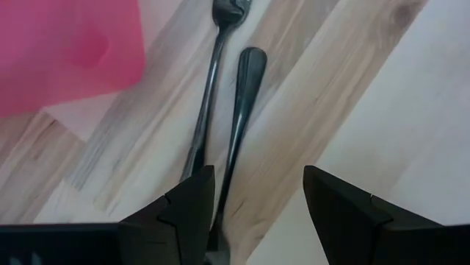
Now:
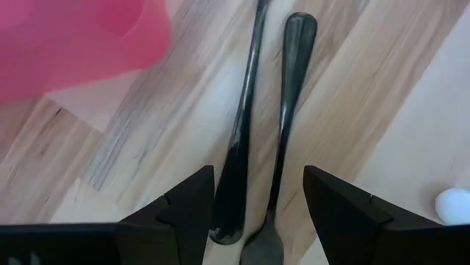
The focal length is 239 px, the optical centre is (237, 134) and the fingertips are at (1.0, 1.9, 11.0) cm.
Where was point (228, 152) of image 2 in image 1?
[185, 163]
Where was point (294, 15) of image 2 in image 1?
[247, 49]
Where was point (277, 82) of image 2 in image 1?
[231, 104]
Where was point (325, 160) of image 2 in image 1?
[271, 173]
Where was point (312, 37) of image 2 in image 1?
[262, 66]
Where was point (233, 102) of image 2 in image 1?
[193, 120]
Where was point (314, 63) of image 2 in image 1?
[264, 89]
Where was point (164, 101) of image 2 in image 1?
[138, 117]
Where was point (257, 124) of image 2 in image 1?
[212, 140]
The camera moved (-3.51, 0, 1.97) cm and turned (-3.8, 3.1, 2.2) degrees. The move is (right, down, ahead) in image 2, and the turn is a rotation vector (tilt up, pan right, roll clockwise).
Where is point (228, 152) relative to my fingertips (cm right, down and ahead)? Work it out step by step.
In image 1: (185, 163)
Lens distortion: small
With the camera's turn undone = (185, 163) rotated by (3.8, -3.1, -2.2) degrees = (173, 150)
Shift in x = 173 − 228 = -55 px
Pixels from centre = 173 − 237 = -64 px
Depth = (focal length × move right − pixels from centre × move ahead) ÷ shift = (239 × (-3.51) − (-64) × 1.97) ÷ (-55) = (-838.89 − (-126.08)) ÷ (-55) = -712.81 ÷ (-55) = 13.0 cm
Right of the camera = (x − centre x) × depth ÷ focal length = (228 − 237) × 13.0 ÷ 239 = -0.5 cm
Down from the camera = (y − centre y) × depth ÷ focal length = (152 − 134) × 13.0 ÷ 239 = 1.0 cm
Offset = (right, down, depth) − fingertips = (-0.5, 1.0, 13.0) − (1.0, 1.9, 11.0) = (-1.5, -0.9, 2.0) cm
Would closing now pinch that exact spot? no
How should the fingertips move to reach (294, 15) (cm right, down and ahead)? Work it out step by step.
In image 1: (247, 49)
Lens distortion: small
With the camera's turn undone = (247, 49) rotated by (3.8, -3.1, -2.2) degrees = (230, 31)
Shift in x = 230 − 294 = -64 px
Pixels from centre = 230 − 237 = -7 px
Depth = (focal length × move right − pixels from centre × move ahead) ÷ shift = (239 × (-3.51) − (-7) × 1.97) ÷ (-64) = (-838.89 − (-13.79)) ÷ (-64) = -825.1 ÷ (-64) = 12.9 cm
Right of the camera = (x − centre x) × depth ÷ focal length = (294 − 237) × 12.9 ÷ 239 = 3.1 cm
Down from the camera = (y − centre y) × depth ÷ focal length = (15 − 134) × 12.9 ÷ 239 = -6.4 cm
Offset = (right, down, depth) − fingertips = (3.1, -6.4, 12.9) − (1.0, 1.9, 11.0) = (2.1, -8.3, 1.9) cm
Would closing now pinch that exact spot? no
